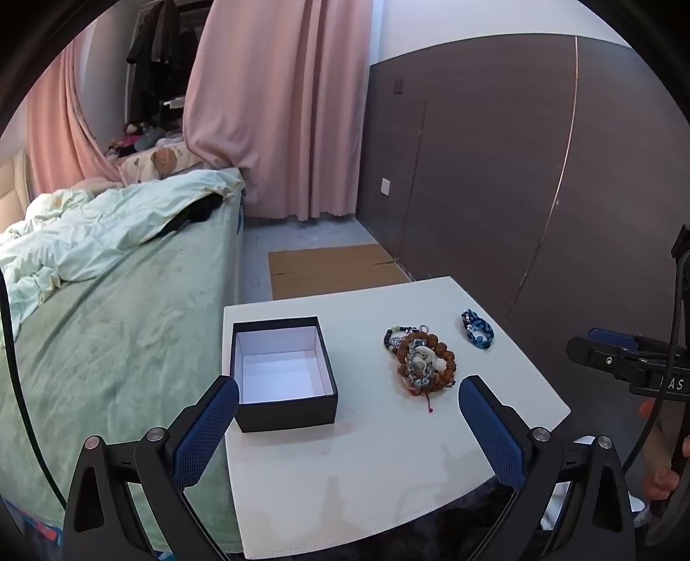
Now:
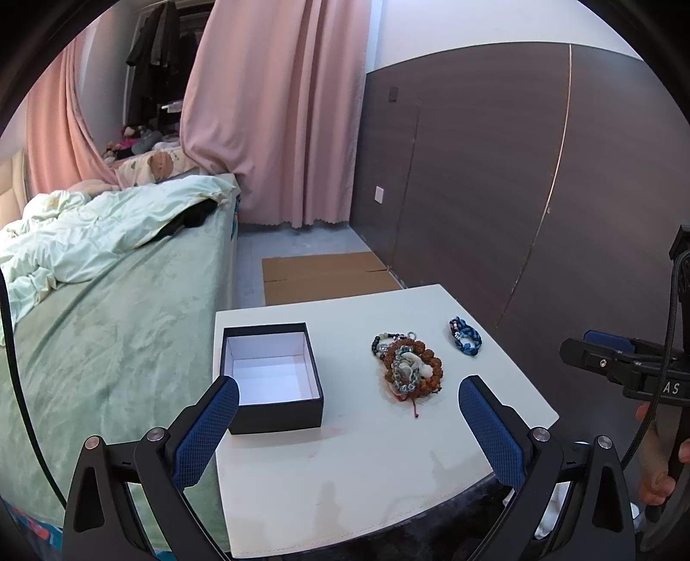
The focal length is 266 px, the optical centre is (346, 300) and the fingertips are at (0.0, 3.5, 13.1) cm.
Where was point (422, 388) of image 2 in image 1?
[436, 382]
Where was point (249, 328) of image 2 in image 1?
[259, 323]
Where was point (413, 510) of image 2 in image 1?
[424, 509]
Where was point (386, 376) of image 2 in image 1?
[399, 370]
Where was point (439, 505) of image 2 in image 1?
[448, 504]
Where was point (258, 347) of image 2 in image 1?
[269, 342]
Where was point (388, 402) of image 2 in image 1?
[401, 396]
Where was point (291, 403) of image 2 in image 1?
[303, 400]
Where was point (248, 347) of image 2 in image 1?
[258, 342]
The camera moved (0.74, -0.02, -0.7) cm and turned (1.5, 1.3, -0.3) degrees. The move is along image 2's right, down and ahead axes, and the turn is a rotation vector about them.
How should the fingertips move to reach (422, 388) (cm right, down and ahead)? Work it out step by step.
In image 1: (436, 382)
Lens distortion: small
With the camera's turn undone = (436, 382) rotated by (-1.5, -1.3, 0.3) degrees = (430, 390)
Parallax in x = 430 - 422 = 8 px, too small to triangulate
Estimated depth ≈ 30.4 cm
Right of the camera ≈ 9.3 cm
Down from the camera ≈ 10.8 cm
From the fingertips = (right, down, depth) - fingertips = (9.3, 10.8, 30.4) - (0.0, 3.5, 13.1) = (9.3, 7.3, 17.3) cm
Would the fingertips close on that exact spot? no
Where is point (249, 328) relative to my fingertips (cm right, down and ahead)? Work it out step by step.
In image 1: (259, 323)
Lens distortion: small
With the camera's turn undone = (259, 323) rotated by (-1.5, -1.3, 0.3) degrees = (252, 330)
Parallax in x = 252 - 249 = 3 px, too small to triangulate
Estimated depth ≈ 30.8 cm
Right of the camera ≈ -11.9 cm
Down from the camera ≈ 3.5 cm
From the fingertips = (right, down, depth) - fingertips = (-11.9, 3.5, 30.8) - (0.0, 3.5, 13.1) = (-11.9, 0.0, 17.7) cm
Would the fingertips close on that exact spot? no
